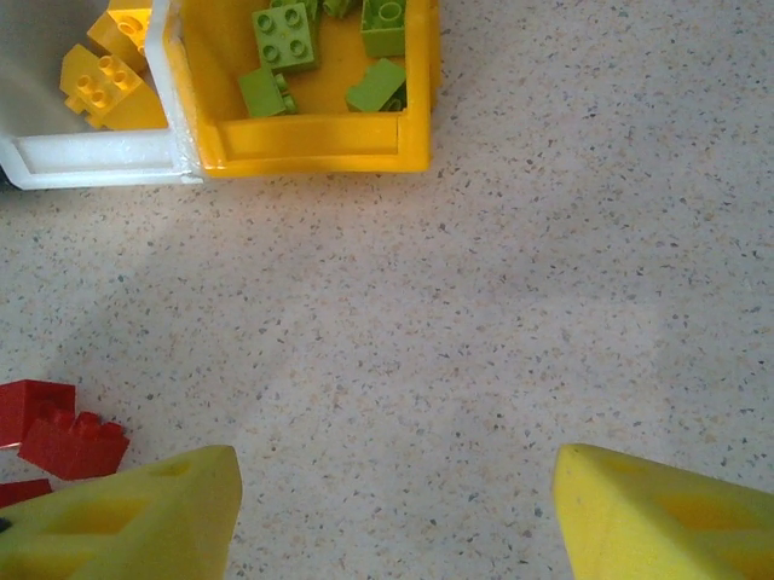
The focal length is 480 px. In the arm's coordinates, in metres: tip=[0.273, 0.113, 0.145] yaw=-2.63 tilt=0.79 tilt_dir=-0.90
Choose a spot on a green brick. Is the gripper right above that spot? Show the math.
Green brick: pixel (286, 36)
Where the gripper would land: (441, 458)
Error right in the image ~ -0.077 m
Error up in the image ~ 0.229 m
Image right, in the arm's axes = (cos(yaw), sin(yaw)) = (cos(-2.63), sin(-2.63)) = (-0.872, -0.490)
Image up, in the arm's axes = (-sin(yaw), cos(yaw)) = (0.490, -0.872)
Move = error right * image right + error up * image up = -0.077 * (-0.872, -0.490) + 0.229 * (0.490, -0.872) = (0.179, -0.162) m
New position = tip + move = (0.273, 0.113) + (0.179, -0.162) = (0.452, -0.049) m
Distance to move = sqrt(0.179**2 + (-0.162)**2) = 0.241 m
Lined up (within 0.02 m)? 0.241 >= 0.02, so no
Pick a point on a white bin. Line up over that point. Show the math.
White bin: pixel (50, 148)
Where the gripper would land: (441, 458)
Error right in the image ~ -0.204 m
Error up in the image ~ 0.162 m
Image right, in the arm's axes = (cos(yaw), sin(yaw)) = (cos(-2.63), sin(-2.63)) = (-0.872, -0.490)
Image up, in the arm's axes = (-sin(yaw), cos(yaw)) = (0.490, -0.872)
Move = error right * image right + error up * image up = -0.204 * (-0.872, -0.490) + 0.162 * (0.490, -0.872) = (0.257, -0.041) m
New position = tip + move = (0.273, 0.113) + (0.257, -0.041) = (0.530, 0.072) m
Distance to move = sqrt(0.257**2 + (-0.041)**2) = 0.260 m
Lined up before the move (within 0.02 m)? 0.260 >= 0.02, so no
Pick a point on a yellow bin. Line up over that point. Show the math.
Yellow bin: pixel (211, 47)
Where the gripper would land: (441, 458)
Error right in the image ~ -0.103 m
Error up in the image ~ 0.197 m
Image right, in the arm's axes = (cos(yaw), sin(yaw)) = (cos(-2.63), sin(-2.63)) = (-0.872, -0.490)
Image up, in the arm's axes = (-sin(yaw), cos(yaw)) = (0.490, -0.872)
Move = error right * image right + error up * image up = -0.103 * (-0.872, -0.490) + 0.197 * (0.490, -0.872) = (0.186, -0.121) m
New position = tip + move = (0.273, 0.113) + (0.186, -0.121) = (0.459, -0.008) m
Distance to move = sqrt(0.186**2 + (-0.121)**2) = 0.222 m
Lined up before the move (within 0.02 m)? 0.222 >= 0.02, so no
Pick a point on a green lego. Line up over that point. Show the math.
Green lego: pixel (264, 90)
Where the gripper would land: (441, 458)
Error right in the image ~ -0.083 m
Error up in the image ~ 0.187 m
Image right, in the arm's axes = (cos(yaw), sin(yaw)) = (cos(-2.63), sin(-2.63)) = (-0.872, -0.490)
Image up, in the arm's axes = (-sin(yaw), cos(yaw)) = (0.490, -0.872)
Move = error right * image right + error up * image up = -0.083 * (-0.872, -0.490) + 0.187 * (0.490, -0.872) = (0.164, -0.122) m
New position = tip + move = (0.273, 0.113) + (0.164, -0.122) = (0.437, -0.009) m
Distance to move = sqrt(0.164**2 + (-0.122)**2) = 0.204 m
Lined up before the move (within 0.02 m)? 0.204 >= 0.02, so no
